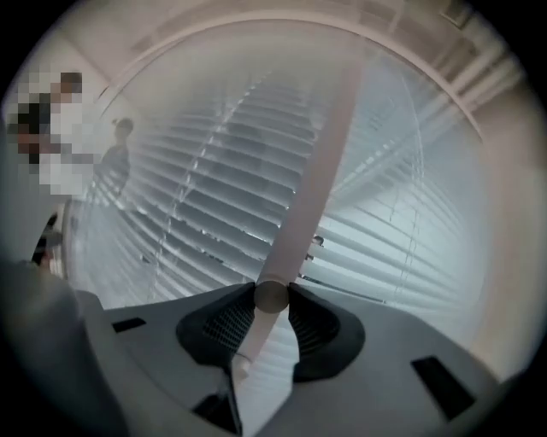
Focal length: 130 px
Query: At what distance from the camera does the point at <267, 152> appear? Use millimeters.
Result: About 159 millimeters
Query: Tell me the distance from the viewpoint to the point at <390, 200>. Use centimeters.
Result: About 13.6 centimeters
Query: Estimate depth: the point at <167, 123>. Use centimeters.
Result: About 18.2 centimeters
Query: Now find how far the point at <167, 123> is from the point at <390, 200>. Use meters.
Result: About 0.411 meters
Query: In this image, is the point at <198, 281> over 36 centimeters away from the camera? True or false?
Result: False
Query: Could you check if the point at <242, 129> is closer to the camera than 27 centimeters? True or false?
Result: True
